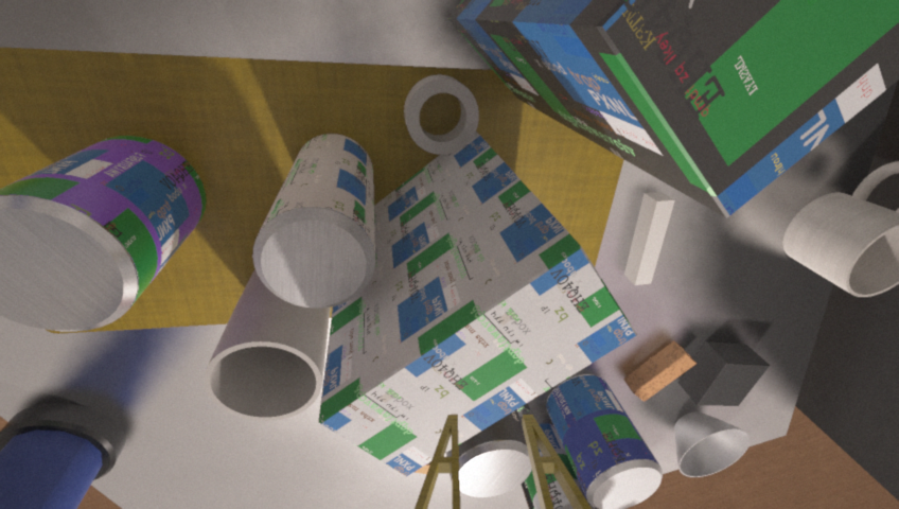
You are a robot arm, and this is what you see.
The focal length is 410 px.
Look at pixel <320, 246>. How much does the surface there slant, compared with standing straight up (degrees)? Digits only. 90
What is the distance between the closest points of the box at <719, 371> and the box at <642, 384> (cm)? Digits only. 2.0
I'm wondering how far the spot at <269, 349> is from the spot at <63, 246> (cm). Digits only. 15.5
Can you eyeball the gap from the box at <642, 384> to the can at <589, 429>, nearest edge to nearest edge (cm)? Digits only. 2.0
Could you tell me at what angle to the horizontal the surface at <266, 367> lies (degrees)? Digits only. 89
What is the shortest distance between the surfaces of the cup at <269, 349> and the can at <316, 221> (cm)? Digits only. 5.0
